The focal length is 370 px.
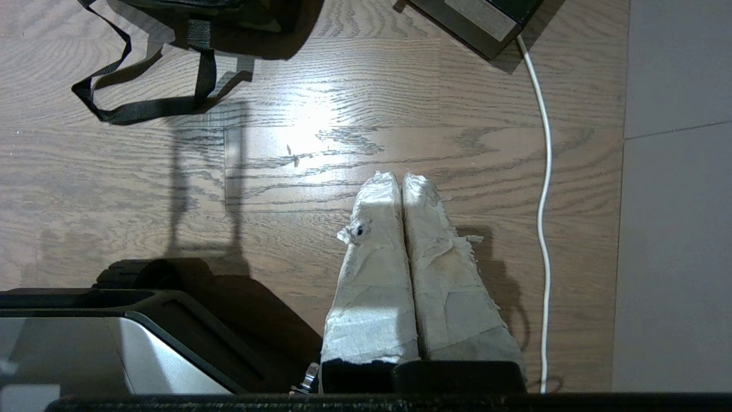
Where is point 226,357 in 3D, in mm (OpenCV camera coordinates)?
(-137, 146, 357)

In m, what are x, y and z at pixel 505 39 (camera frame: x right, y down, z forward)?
(0.173, -0.209, 0.457)

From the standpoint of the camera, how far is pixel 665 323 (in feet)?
1.57

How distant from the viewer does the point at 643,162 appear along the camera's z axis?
52.1 cm

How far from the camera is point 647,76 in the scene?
1.673 ft

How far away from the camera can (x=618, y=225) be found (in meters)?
0.57

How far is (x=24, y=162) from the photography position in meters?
0.58

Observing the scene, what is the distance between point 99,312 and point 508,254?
52.8 centimetres

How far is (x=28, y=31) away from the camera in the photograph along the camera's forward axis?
0.56 m

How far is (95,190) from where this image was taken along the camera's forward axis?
1.894 feet

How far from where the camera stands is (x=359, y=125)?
1.853 ft

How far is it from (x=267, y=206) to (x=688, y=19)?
607 mm

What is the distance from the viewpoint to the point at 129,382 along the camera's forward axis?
0.32 m

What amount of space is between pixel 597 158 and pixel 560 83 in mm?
129

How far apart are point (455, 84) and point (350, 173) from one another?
0.21 meters

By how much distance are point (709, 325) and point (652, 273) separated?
0.10 m

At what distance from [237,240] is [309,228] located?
0.383 ft

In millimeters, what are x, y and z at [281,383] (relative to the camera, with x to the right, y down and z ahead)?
(-93, 190, 395)
